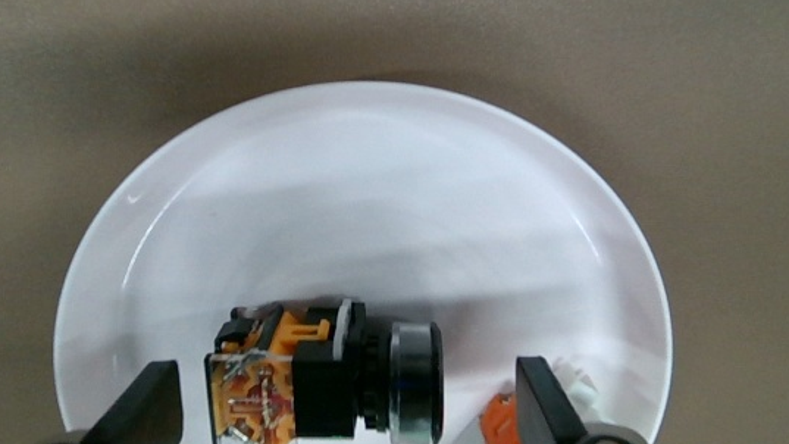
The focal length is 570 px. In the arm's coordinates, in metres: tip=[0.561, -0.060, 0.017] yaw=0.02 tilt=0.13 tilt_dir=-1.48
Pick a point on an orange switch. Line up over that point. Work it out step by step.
Orange switch: at (325, 381)
Spot straight below the gripper: (347, 368)
Error right in the picture ≈ -0.006 m
Error up in the picture ≈ 0.000 m
Picture right, in the arm's axes = (cos(yaw), sin(yaw)) = (cos(0.02), sin(0.02)) = (1.000, 0.020)
Picture up, in the arm's axes = (-sin(yaw), cos(yaw)) = (-0.020, 1.000)
Move = error right * picture right + error up * picture up = -0.006 * (1.000, 0.020) + 0.000 * (-0.020, 1.000) = (-0.006, 0.000) m
New position = tip + move = (0.561, -0.060) + (-0.006, 0.000) = (0.555, -0.060) m
Distance to move = sqrt((-0.006)^2 + 0.000^2) = 0.006 m
Lined up before the move (within 0.02 m)? 0.006 < 0.02, so yes
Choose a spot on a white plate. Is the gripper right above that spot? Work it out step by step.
White plate: at (354, 175)
Spot straight below the gripper: (347, 368)
Error right in the picture ≈ 0.002 m
Error up in the picture ≈ 0.052 m
Picture right, in the arm's axes = (cos(yaw), sin(yaw)) = (cos(0.02), sin(0.02)) = (1.000, 0.020)
Picture up, in the arm's axes = (-sin(yaw), cos(yaw)) = (-0.020, 1.000)
Move = error right * picture right + error up * picture up = 0.002 * (1.000, 0.020) + 0.052 * (-0.020, 1.000) = (0.001, 0.052) m
New position = tip + move = (0.561, -0.060) + (0.001, 0.052) = (0.562, -0.008) m
Distance to move = sqrt(0.001^2 + 0.052^2) = 0.052 m
Lined up (within 0.02 m)? 0.052 >= 0.02, so no
